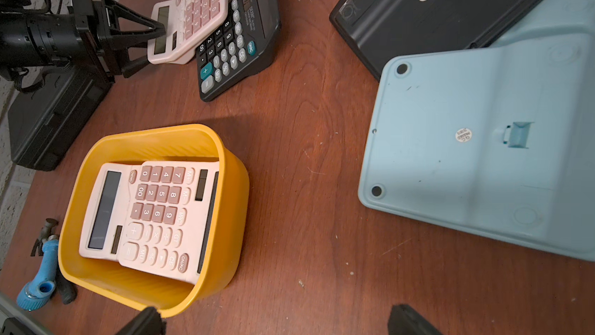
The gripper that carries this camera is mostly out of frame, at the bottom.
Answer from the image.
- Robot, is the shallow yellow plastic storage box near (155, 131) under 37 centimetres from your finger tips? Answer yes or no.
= yes
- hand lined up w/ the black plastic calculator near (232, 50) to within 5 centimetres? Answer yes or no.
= no
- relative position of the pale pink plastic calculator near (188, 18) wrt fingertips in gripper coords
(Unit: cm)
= left 12.8, up 13.4, forward 33.1
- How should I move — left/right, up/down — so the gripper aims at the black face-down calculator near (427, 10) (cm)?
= right 11.7, up 11.9
